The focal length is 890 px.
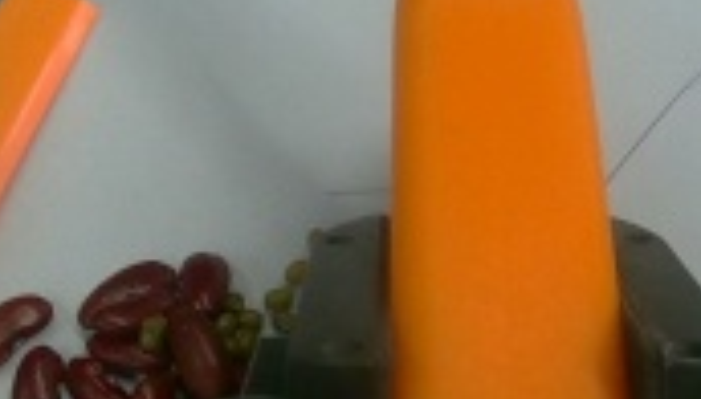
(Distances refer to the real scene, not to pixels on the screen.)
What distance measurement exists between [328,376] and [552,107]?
4.3 centimetres

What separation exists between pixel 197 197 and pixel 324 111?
3.1cm

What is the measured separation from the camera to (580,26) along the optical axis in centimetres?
11.5

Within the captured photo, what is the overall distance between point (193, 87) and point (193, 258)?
0.04m

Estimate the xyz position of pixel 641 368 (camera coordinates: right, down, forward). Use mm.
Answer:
(26, 15, 78)

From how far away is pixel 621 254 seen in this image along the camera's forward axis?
9.7 centimetres

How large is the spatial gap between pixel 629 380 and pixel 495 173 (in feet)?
0.09

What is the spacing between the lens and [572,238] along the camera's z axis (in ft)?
0.29

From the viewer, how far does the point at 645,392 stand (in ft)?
0.25

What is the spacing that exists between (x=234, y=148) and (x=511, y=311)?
99 millimetres

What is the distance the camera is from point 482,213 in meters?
0.09

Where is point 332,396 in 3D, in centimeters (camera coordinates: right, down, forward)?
(-0.2, 1.7, 7.7)

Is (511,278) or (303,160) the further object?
(303,160)

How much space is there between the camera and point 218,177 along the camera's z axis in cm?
17.1

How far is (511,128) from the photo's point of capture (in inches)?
3.86

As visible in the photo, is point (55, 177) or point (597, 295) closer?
point (597, 295)

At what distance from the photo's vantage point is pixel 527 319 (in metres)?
0.09

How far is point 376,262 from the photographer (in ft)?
0.33

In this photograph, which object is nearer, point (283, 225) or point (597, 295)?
point (597, 295)

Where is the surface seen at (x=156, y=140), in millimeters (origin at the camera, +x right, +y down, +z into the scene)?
(-37, -11, 175)

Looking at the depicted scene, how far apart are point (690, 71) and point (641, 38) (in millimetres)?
13
